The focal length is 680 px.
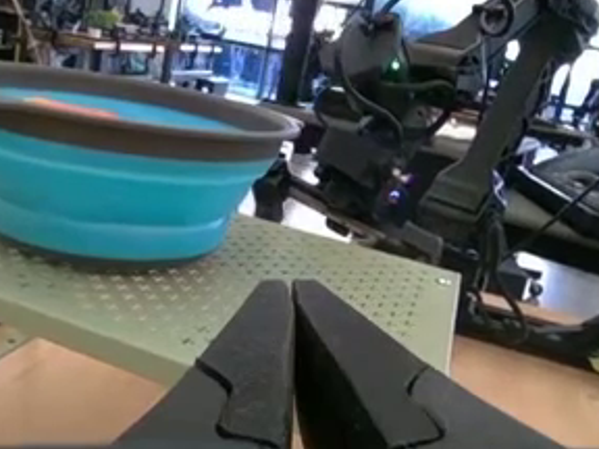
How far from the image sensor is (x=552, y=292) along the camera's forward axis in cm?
107.8

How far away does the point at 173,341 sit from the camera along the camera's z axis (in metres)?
0.270

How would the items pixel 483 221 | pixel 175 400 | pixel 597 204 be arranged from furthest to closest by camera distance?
1. pixel 597 204
2. pixel 483 221
3. pixel 175 400

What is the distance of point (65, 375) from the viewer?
50.7 cm

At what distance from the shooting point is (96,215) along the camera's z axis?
299mm

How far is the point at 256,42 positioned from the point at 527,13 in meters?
4.337

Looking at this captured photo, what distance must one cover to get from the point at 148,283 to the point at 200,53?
188.24 inches

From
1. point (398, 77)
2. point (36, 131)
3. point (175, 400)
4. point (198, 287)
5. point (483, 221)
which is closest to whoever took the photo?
point (175, 400)

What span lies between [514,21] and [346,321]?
65.4cm

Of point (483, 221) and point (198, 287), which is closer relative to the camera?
point (198, 287)

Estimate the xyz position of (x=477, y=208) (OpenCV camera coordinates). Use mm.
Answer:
(186, -18, 741)

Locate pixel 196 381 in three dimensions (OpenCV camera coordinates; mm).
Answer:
(-11, 17, 72)

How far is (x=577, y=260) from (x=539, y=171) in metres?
0.273

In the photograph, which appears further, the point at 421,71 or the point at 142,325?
the point at 421,71

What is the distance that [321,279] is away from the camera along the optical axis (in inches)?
14.98

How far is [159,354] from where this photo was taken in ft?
0.846

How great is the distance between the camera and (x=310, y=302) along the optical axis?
9.7 cm

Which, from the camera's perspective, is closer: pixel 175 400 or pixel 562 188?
pixel 175 400

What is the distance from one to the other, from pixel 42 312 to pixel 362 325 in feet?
0.695

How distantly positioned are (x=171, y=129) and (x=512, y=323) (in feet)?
1.937

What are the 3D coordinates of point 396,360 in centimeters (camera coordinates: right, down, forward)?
(1.1, 1.5, 7.9)

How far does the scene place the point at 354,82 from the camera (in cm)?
56.0

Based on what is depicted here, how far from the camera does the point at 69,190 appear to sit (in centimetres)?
28.8
